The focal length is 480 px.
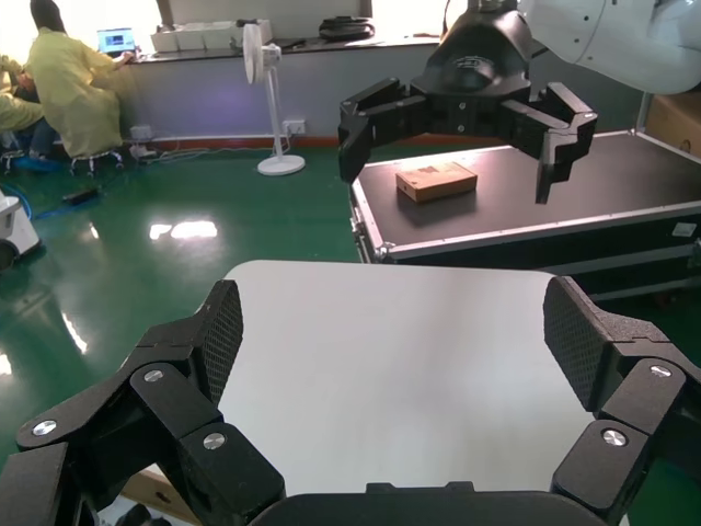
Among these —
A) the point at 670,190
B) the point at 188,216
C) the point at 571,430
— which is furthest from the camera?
the point at 188,216

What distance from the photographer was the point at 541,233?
4.789 ft

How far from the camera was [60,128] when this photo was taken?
11.651 ft

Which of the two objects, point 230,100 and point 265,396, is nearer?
point 265,396

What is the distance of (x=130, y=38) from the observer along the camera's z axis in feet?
12.535

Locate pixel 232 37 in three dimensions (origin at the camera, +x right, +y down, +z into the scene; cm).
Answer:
(-89.4, -171.6, 365.6)

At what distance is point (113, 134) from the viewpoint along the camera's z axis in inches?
147.24

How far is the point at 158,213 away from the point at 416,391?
2785 millimetres

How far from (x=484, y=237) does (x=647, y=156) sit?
1062mm

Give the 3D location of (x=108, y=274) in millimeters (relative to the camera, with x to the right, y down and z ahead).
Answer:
(-1227, 59, 2442)

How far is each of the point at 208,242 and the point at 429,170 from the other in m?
1.470

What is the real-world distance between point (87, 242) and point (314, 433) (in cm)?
260.0

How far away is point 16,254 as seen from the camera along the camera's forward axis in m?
2.541

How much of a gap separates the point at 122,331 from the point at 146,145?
239.3 cm

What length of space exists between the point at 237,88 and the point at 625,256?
3.151 meters

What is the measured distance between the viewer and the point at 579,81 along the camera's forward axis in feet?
10.709

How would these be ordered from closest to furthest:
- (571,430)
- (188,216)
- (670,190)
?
1. (571,430)
2. (670,190)
3. (188,216)

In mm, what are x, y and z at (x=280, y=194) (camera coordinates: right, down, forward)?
(-473, -468, 3283)

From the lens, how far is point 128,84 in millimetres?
3799

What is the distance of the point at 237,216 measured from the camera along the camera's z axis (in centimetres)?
300.4

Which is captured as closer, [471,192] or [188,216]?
[471,192]

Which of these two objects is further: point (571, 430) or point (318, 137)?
point (318, 137)

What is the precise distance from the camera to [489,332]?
0.691m
